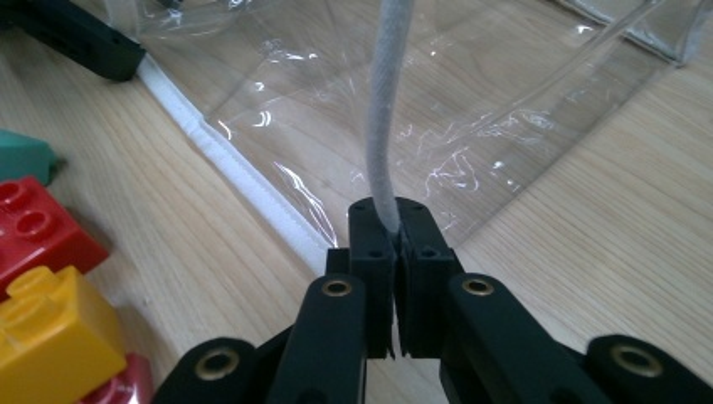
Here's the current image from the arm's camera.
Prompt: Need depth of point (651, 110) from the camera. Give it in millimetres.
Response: 186 mm

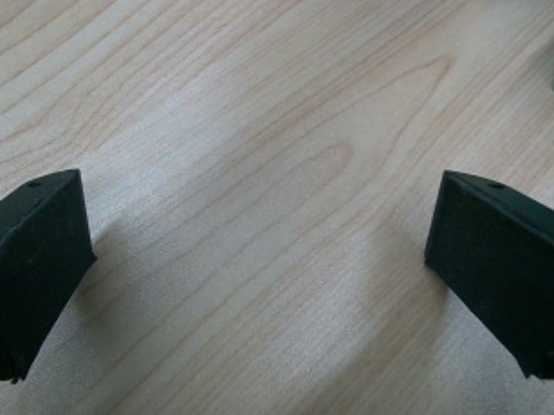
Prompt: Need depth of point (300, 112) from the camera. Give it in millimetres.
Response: 117 mm

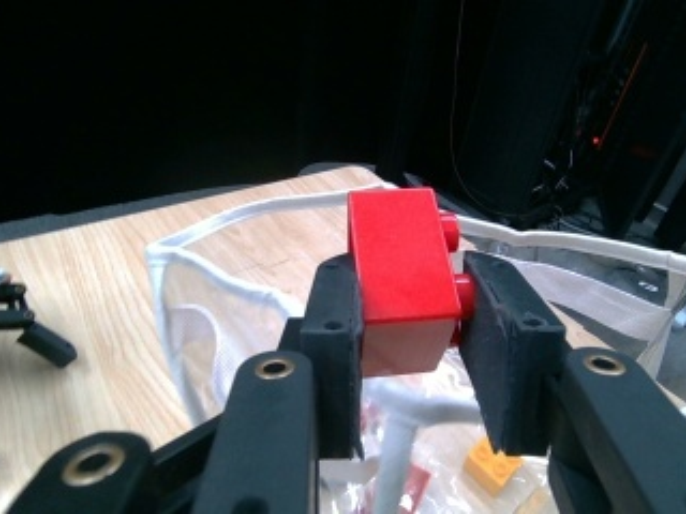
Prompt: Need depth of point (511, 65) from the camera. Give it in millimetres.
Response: 1469 mm

